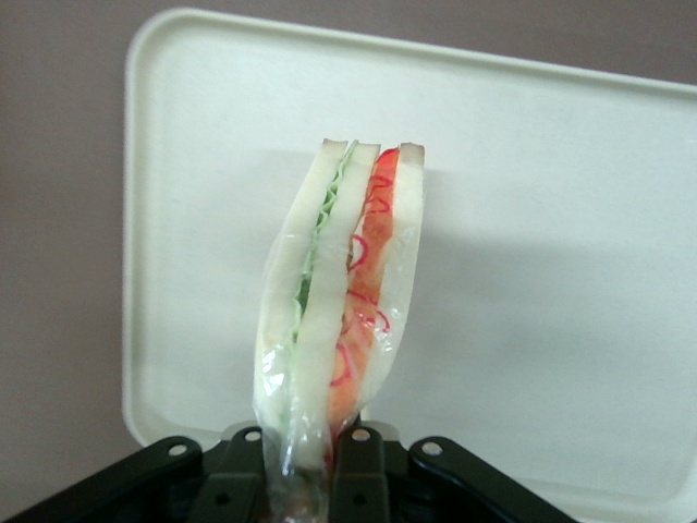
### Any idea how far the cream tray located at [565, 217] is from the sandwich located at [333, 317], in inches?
6.9 in

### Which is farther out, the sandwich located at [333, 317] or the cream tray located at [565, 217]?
The cream tray

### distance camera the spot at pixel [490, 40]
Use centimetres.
21.5 cm

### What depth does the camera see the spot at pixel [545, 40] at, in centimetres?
21.4 cm

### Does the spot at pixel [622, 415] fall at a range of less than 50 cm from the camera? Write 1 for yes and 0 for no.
1

